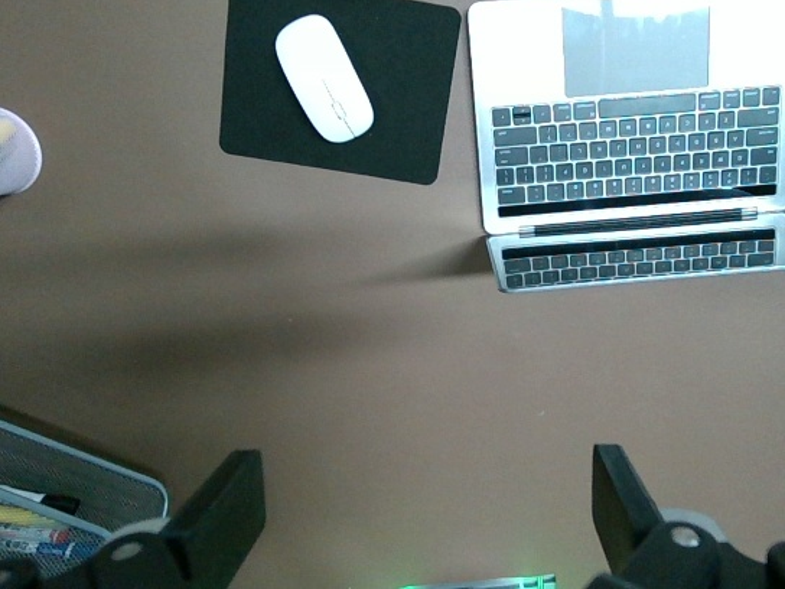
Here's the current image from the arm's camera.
**Question:** For the white mouse, is its width over 10 centimetres? Write 1 for yes and 0 for no.
**Answer:** 0

